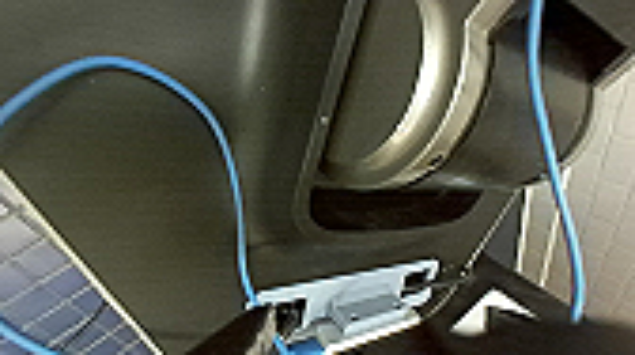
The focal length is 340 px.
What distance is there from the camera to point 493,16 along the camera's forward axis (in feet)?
0.45

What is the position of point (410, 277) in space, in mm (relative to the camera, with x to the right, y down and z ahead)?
(97, 91, 340)

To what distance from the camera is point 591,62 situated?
0.20 meters

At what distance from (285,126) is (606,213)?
1.23m

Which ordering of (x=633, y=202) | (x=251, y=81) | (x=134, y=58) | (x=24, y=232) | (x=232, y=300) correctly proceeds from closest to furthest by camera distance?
(x=134, y=58) → (x=251, y=81) → (x=232, y=300) → (x=24, y=232) → (x=633, y=202)

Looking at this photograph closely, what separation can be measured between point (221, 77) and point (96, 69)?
56 mm

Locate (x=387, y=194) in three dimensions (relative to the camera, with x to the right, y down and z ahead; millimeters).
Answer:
(69, 7, 312)

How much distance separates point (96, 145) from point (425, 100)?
0.15 meters

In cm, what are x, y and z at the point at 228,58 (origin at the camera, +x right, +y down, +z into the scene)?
(-4.4, -6.7, 17.6)

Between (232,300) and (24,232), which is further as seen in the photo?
(24,232)

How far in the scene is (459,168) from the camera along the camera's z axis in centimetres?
17.5

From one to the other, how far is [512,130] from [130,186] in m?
0.19

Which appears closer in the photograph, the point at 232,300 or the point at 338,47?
the point at 338,47

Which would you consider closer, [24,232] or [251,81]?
[251,81]

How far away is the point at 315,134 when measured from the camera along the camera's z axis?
18.1 cm

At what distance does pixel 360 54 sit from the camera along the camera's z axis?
17.1 cm

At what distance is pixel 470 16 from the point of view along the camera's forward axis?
13.4 centimetres

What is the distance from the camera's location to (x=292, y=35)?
0.583ft

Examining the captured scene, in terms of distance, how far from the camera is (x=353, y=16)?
0.16m

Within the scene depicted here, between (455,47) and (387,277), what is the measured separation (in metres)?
0.22

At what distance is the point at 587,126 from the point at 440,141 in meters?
0.13

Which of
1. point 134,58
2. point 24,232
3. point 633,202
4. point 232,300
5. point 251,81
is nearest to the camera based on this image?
point 134,58

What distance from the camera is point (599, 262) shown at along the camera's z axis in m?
1.13
